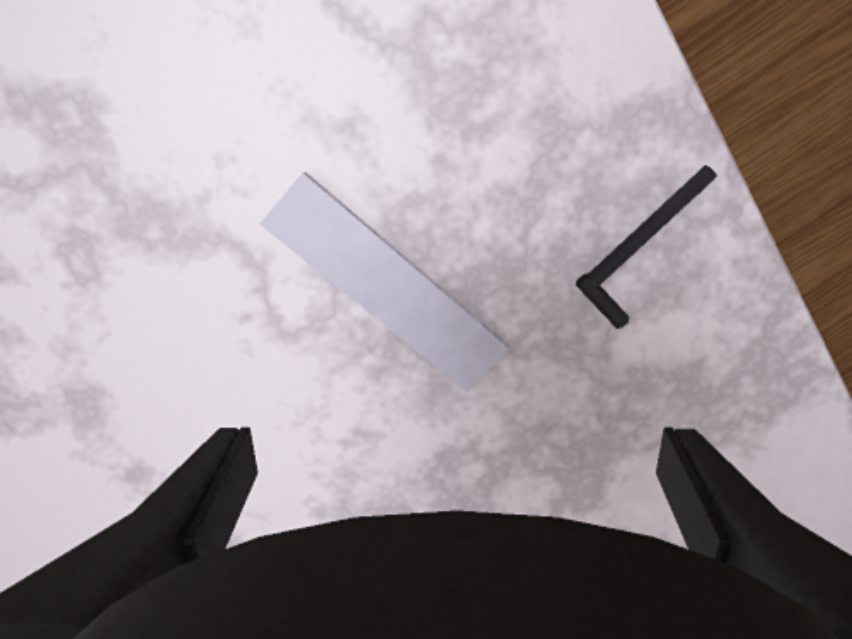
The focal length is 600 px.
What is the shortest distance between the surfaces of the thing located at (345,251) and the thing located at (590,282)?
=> approximately 1.7 in
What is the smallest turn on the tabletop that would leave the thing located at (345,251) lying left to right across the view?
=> approximately 42°
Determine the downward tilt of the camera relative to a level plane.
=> approximately 72°
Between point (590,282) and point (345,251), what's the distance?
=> approximately 4.5 in
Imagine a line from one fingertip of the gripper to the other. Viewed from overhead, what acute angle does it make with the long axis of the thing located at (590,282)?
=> approximately 44°
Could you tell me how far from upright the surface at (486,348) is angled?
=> approximately 90°
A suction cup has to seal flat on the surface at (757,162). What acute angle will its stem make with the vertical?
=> approximately 0°
